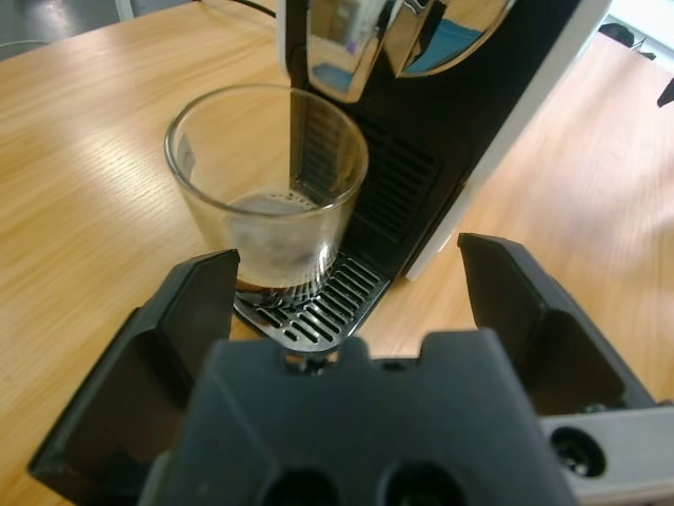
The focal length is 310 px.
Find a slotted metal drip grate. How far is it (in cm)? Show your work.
Position in the image: (314, 326)
Endpoints: (264, 334), (385, 279)
Apparent size = sqrt((385 - 264)^2 + (334 - 279)^2) = 133 px
True size: about 7.6 cm
Depth = focal length * true size / apparent size = 310 * 7.6 / 133 = 17.7 cm
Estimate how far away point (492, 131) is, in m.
0.105
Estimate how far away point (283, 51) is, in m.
0.130
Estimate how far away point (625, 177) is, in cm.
35.0
